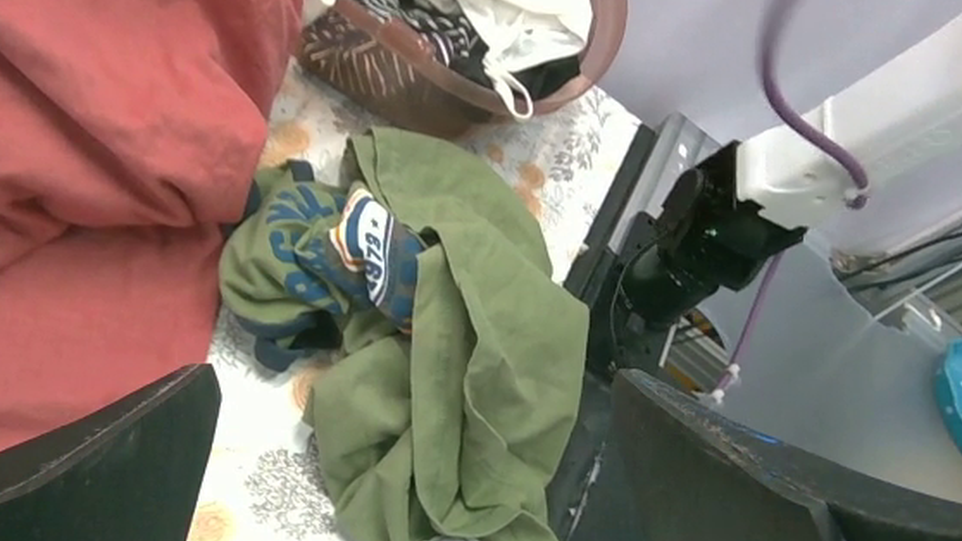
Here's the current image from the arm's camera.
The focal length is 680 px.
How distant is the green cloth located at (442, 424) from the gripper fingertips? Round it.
23 cm.
